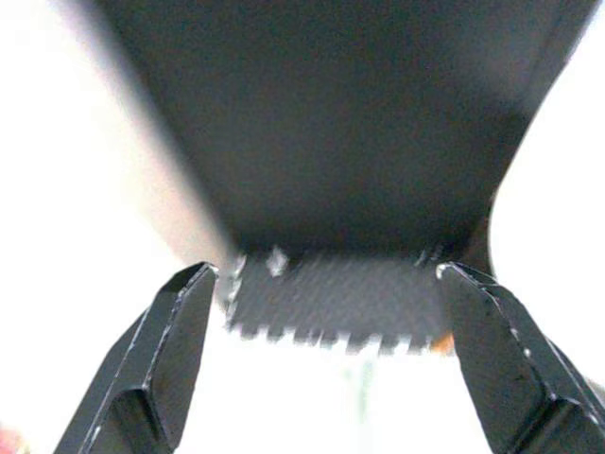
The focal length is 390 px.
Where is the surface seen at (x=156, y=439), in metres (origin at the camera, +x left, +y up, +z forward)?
(0.029, -0.041, 0.074)

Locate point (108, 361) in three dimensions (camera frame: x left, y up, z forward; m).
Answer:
(0.036, -0.025, 0.069)

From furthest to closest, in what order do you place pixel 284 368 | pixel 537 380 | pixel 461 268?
pixel 284 368 > pixel 461 268 > pixel 537 380

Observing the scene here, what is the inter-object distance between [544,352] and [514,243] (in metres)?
0.359

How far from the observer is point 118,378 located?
0.067 metres

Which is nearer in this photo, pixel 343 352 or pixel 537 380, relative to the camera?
pixel 537 380

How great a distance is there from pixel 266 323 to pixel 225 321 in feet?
0.342

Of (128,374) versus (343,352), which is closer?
(128,374)

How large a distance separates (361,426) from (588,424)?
74.3cm

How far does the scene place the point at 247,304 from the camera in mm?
890

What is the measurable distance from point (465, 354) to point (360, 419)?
2.342 ft

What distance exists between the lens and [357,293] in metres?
0.843

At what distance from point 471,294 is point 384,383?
2.364 ft

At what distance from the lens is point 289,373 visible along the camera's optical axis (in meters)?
0.804

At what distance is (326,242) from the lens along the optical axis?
841mm

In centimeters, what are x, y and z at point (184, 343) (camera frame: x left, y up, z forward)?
(2.7, -2.6, 8.5)

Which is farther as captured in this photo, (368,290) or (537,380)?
(368,290)

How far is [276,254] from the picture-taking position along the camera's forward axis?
0.913m

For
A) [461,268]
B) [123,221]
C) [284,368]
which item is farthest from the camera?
[284,368]

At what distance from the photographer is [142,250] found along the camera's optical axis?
653mm

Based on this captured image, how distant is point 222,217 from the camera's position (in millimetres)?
816

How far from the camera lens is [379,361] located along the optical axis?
77.1cm
